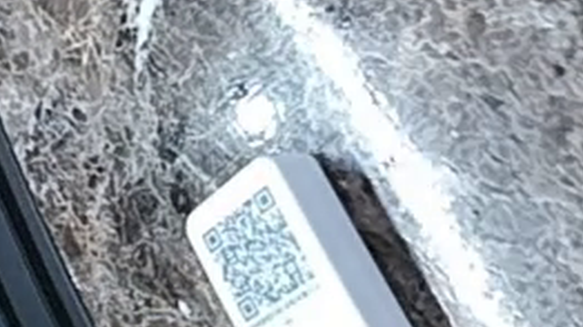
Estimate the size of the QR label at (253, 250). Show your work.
Actual size ~ 2.7 cm
Opposite edges: (233, 212), (285, 308)
Apparent size = sqrt((285 - 233)**2 + (308 - 212)**2) = 109 px
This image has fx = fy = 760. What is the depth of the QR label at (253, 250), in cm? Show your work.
Distance from the camera = focal length * actual size / apparent size = 760 * 2.7 / 109 = 18.8 cm
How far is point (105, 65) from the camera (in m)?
0.23
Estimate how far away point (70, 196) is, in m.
0.24
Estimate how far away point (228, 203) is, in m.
0.18
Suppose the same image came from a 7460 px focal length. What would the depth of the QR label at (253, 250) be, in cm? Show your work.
Distance from the camera = focal length * actual size / apparent size = 7460 * 2.7 / 109 = 184.8 cm
